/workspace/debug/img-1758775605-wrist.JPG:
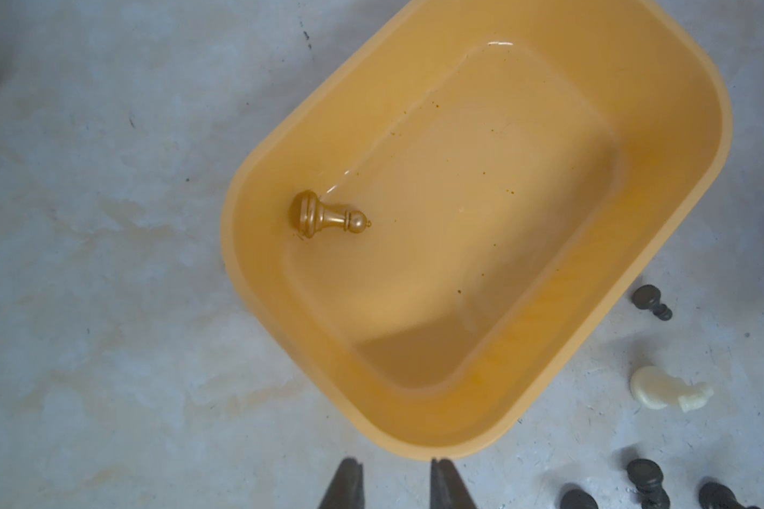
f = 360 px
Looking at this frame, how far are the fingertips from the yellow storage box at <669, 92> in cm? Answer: 23.1
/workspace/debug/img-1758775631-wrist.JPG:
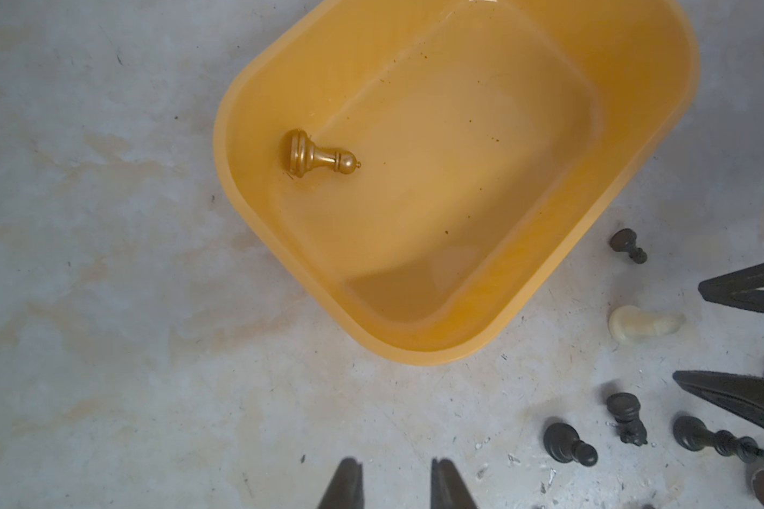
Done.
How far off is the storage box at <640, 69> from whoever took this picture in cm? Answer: 21.9
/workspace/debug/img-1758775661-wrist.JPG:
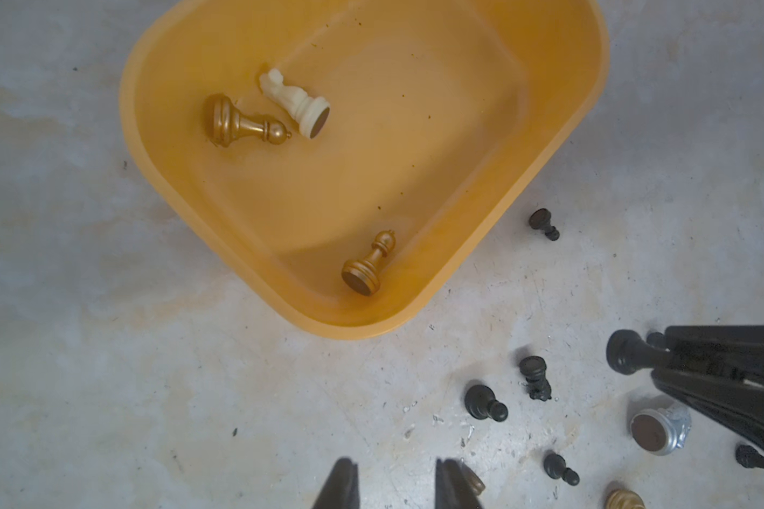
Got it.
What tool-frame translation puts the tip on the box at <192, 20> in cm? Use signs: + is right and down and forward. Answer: [-8.4, -10.4, 12.5]
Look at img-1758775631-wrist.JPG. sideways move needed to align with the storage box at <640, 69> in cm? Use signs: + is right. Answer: 15.6
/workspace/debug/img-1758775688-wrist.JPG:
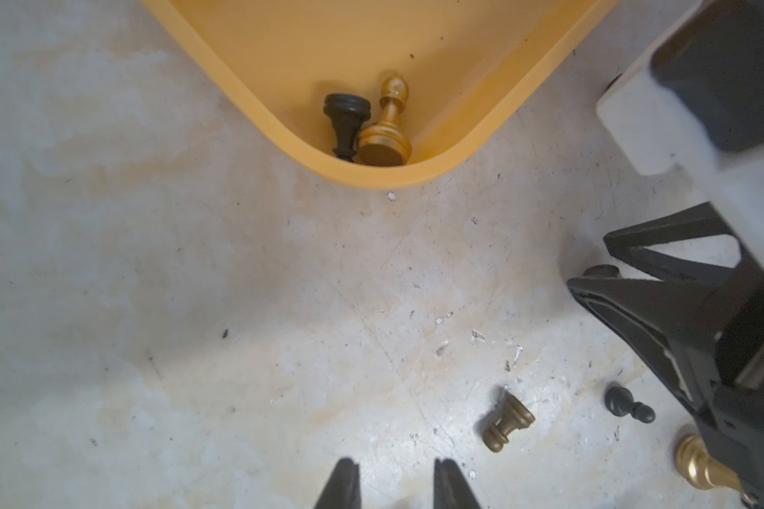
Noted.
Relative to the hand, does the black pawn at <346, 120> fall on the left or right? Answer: left
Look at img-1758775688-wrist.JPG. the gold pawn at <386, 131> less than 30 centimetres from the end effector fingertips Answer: yes
